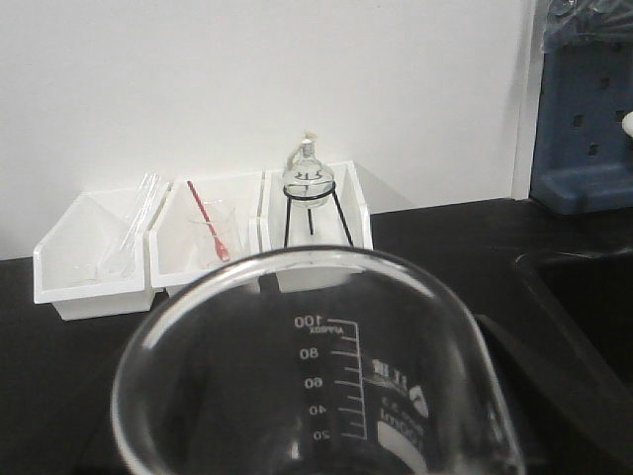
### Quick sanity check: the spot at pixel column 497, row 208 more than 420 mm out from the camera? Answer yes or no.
yes

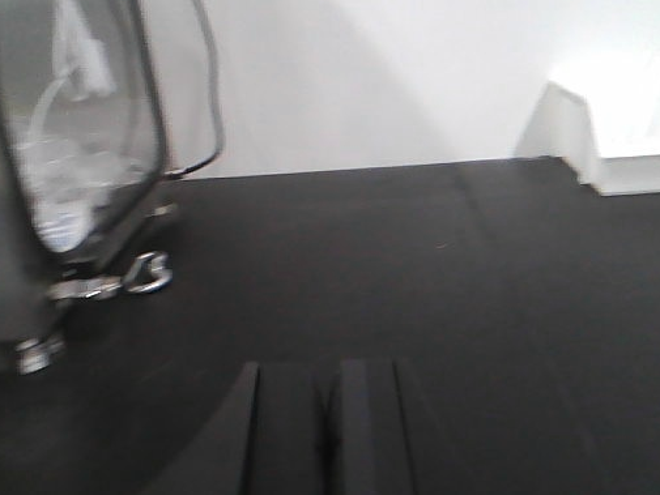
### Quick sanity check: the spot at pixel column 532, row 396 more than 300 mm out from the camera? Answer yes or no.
yes

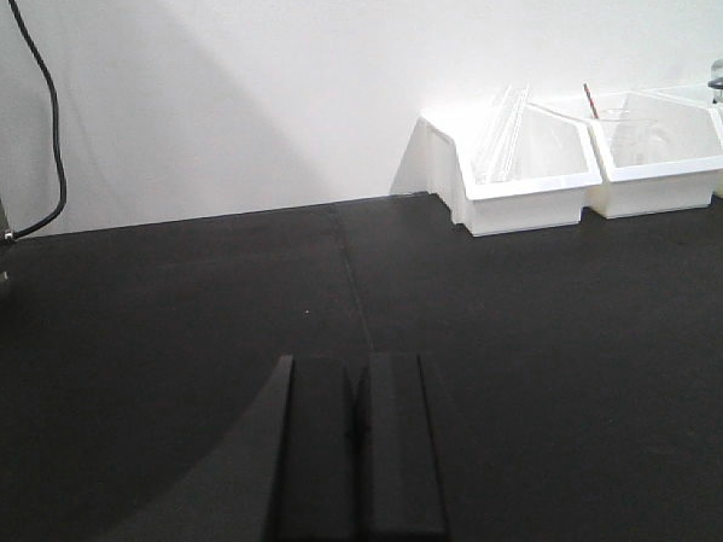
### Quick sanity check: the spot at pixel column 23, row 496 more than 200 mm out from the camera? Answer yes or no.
yes

